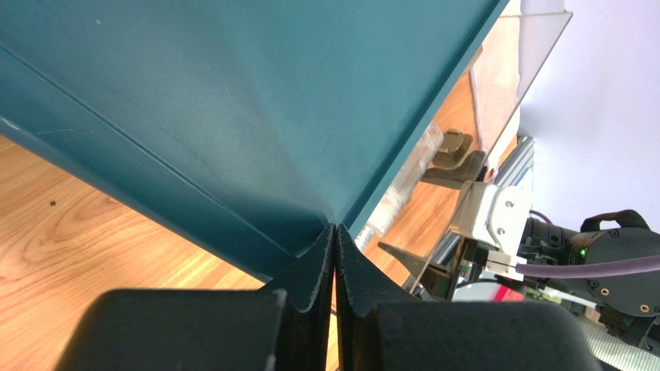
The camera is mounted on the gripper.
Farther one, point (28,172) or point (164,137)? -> point (28,172)
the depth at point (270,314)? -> 3.2 cm
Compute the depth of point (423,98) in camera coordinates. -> 17.2 cm
